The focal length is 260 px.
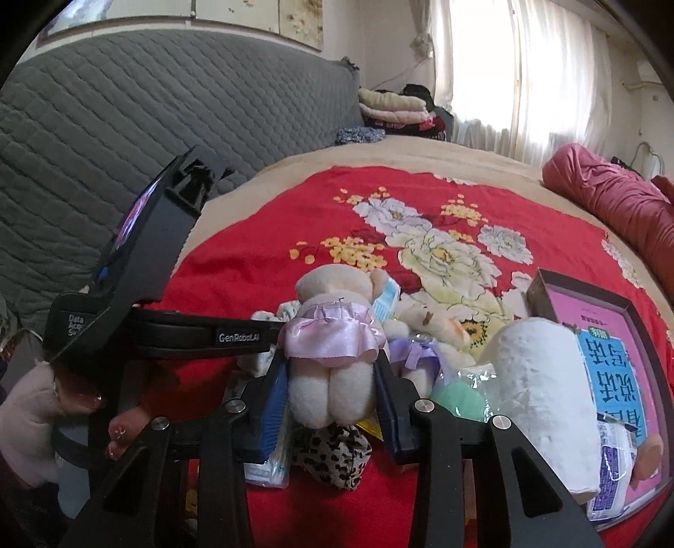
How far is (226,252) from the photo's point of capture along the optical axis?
32.9 centimetres

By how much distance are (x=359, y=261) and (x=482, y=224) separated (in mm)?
283

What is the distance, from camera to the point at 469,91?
174.3 cm

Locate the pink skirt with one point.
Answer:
[332, 332]

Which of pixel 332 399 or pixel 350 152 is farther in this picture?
pixel 350 152

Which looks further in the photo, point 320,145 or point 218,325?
point 320,145

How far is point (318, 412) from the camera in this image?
0.101 meters

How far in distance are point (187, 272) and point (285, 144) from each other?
2.505ft

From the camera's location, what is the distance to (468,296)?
0.865 feet

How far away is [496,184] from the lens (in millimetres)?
667

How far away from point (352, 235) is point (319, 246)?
0.066 meters

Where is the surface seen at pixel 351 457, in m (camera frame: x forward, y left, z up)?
(0.131, -0.011, -0.101)

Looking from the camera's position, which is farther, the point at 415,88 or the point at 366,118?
the point at 415,88

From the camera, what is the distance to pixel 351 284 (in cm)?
14.8

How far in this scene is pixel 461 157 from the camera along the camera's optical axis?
1019mm

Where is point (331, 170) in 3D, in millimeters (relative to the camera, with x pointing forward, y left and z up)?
(622, 2, 301)

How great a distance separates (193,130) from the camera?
509 millimetres

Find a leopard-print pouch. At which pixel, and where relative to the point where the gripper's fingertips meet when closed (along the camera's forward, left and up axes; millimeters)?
[332,459], offset (-3, 1, -62)

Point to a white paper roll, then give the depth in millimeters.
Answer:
(543, 396), 96 millimeters

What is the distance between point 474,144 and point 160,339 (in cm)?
297.2

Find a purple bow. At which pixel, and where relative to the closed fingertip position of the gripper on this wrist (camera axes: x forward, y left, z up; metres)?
(413, 353), offset (0.014, -0.046, -0.001)

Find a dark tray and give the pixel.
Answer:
(590,304)
